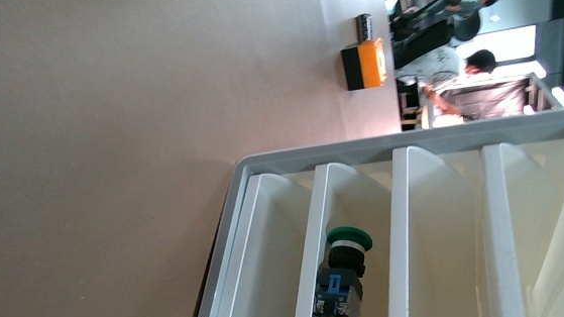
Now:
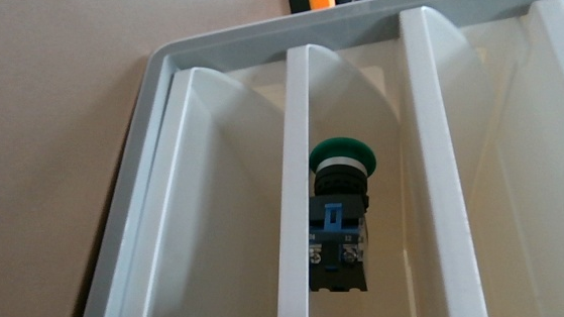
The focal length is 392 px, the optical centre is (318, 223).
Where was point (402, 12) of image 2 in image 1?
[394, 150]
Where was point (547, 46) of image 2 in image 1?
[487, 180]
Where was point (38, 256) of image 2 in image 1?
[173, 300]
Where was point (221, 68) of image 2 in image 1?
[279, 172]
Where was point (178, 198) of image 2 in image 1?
[247, 261]
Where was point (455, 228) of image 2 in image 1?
[399, 305]
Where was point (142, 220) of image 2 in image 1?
[226, 276]
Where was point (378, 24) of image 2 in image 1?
[382, 153]
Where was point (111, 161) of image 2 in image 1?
[210, 238]
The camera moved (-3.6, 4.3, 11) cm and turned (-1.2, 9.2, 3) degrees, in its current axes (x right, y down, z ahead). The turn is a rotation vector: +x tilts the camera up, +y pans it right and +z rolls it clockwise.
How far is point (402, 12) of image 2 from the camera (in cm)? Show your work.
In image 1: (394, 150)
Lens distortion: small
Without the rotation = (394, 150) rotated by (1.2, -9.2, -3) degrees = (326, 141)
Disparity in y = 141 − 12 = 129 px
Pixels from centre = 141 − 223 = -82 px
Depth = (focal length × move down − pixels from centre × move ahead) / disparity = (392 × 4.3 − (-82) × 11) / 129 = (1685.6 − (-902)) / 129 = 2587.6 / 129 = 20.1 cm
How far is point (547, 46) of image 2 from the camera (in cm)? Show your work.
In image 1: (487, 180)
Lens distortion: small
Without the rotation = (487, 180) rotated by (1.2, -9.2, -3) degrees = (414, 167)
Disparity in x = 414 − 547 = -133 px
Pixels from centre = 414 − 318 = 96 px
Depth = (focal length × move right − pixels from centre × move ahead) / disparity = (392 × (-3.6) − 96 × 11) / (-133) = (-1411.2 − 1056) / (-133) = -2467.2 / (-133) = 18.6 cm
